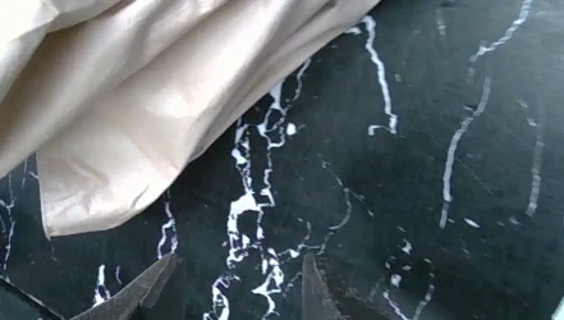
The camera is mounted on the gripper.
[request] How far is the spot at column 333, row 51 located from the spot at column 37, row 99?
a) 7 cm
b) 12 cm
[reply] b) 12 cm
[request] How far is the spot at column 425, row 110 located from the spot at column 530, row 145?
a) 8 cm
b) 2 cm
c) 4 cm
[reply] c) 4 cm
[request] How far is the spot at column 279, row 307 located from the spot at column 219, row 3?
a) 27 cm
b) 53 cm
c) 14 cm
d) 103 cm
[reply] c) 14 cm
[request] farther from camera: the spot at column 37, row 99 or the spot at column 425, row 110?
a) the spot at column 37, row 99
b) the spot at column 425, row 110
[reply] b) the spot at column 425, row 110
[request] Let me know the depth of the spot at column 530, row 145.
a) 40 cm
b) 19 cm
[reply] b) 19 cm
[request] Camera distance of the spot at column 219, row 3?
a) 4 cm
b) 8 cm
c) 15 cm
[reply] c) 15 cm
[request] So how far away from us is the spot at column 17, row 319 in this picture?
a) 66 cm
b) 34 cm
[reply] b) 34 cm
